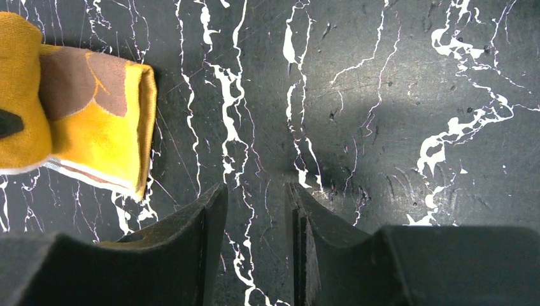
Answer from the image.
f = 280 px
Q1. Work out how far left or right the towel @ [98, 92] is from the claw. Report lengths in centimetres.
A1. 15.1 cm left.

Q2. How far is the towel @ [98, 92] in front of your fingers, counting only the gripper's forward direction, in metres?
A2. Roughly 0.131 m.

